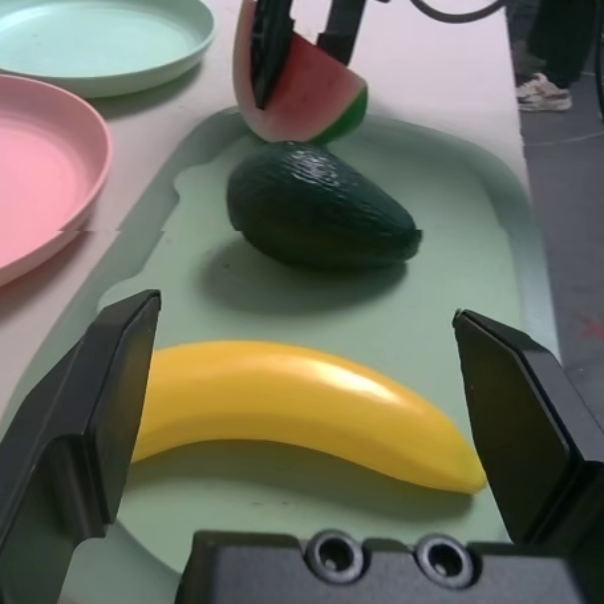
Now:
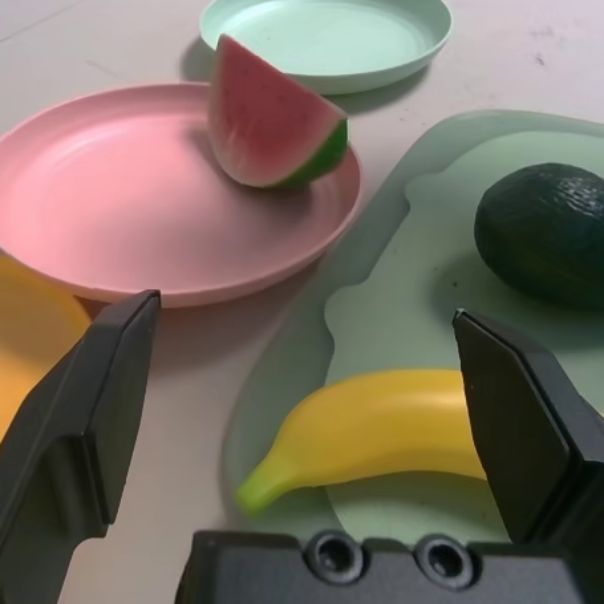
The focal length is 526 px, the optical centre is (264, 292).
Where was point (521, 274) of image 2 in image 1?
[275, 244]
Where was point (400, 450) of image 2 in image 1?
[163, 426]
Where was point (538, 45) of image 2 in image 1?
hidden
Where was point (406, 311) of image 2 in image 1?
[181, 295]
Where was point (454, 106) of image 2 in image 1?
[223, 102]
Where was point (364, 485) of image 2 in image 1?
[142, 470]
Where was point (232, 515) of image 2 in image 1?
hidden
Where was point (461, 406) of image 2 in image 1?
[217, 372]
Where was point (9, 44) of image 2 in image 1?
out of view
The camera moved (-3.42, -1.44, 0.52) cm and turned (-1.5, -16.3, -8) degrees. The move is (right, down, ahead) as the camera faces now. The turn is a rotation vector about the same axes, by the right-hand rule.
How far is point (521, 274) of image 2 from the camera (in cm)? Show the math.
In image 1: (275, 244)
Lens distortion: small
Corrected for the turn = (275, 244) rotated by (1.5, 16.3, 8) degrees = (438, 240)
Disparity in x = 438 - 521 = -83 px
Pixels from centre = 438 - 264 = 174 px
Depth = (focal length * move right - pixels from centre * move ahead) / disparity = (526 * (-3.42) - 174 * 0.52) / (-83) = (-1798.92 - 90.48) / (-83) = -1889.4 / (-83) = 22.8 cm
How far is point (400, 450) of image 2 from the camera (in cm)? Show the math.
In image 1: (163, 426)
Lens distortion: small
Corrected for the turn = (163, 426) rotated by (1.5, 16.3, 8) degrees = (297, 404)
Disparity in x = 297 - 400 = -103 px
Pixels from centre = 297 - 264 = 33 px
Depth = (focal length * move right - pixels from centre * move ahead) / disparity = (526 * (-3.42) - 33 * 0.52) / (-103) = (-1798.92 - 17.16) / (-103) = -1816.08 / (-103) = 17.6 cm
